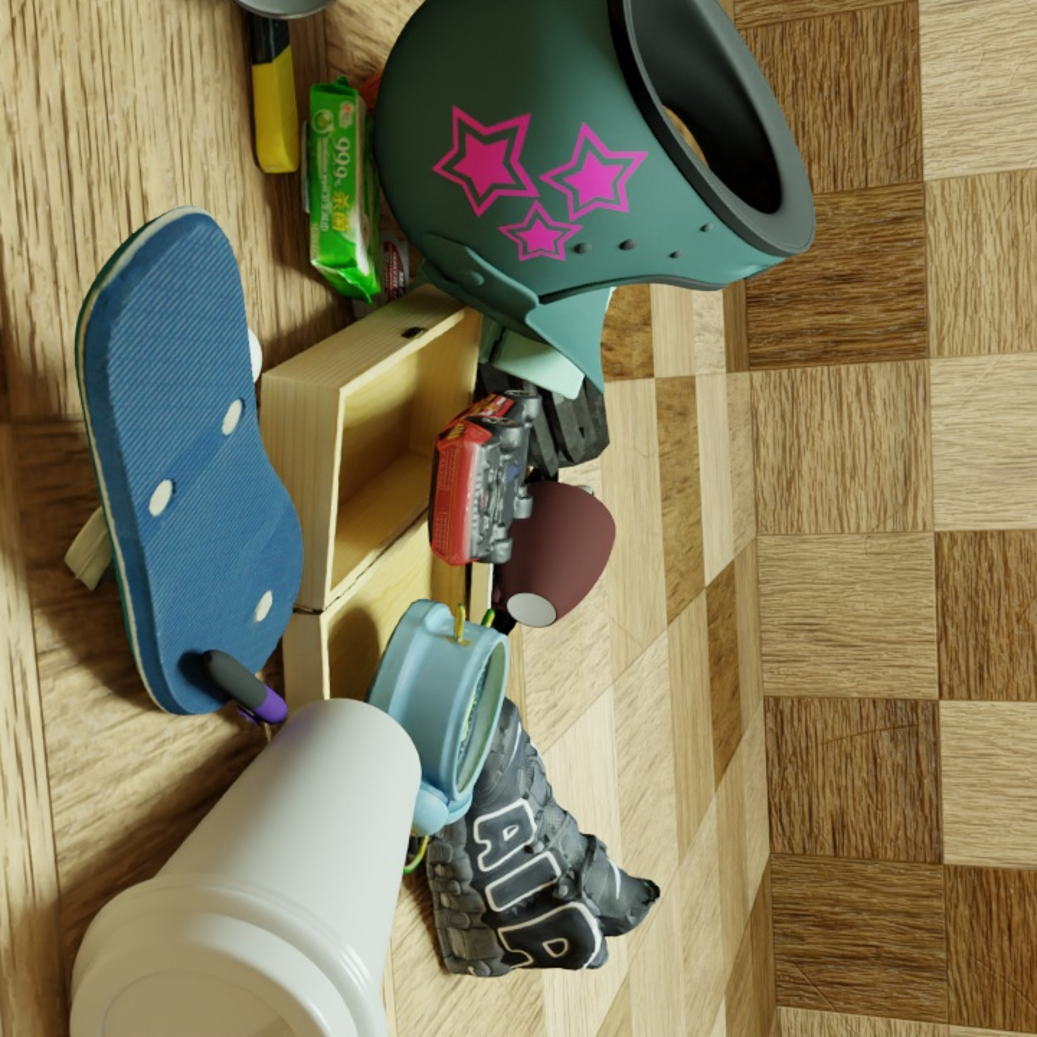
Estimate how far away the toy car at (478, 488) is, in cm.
80.3
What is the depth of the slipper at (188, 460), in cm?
55.5
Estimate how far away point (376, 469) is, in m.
0.76
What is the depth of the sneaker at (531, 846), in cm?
89.6
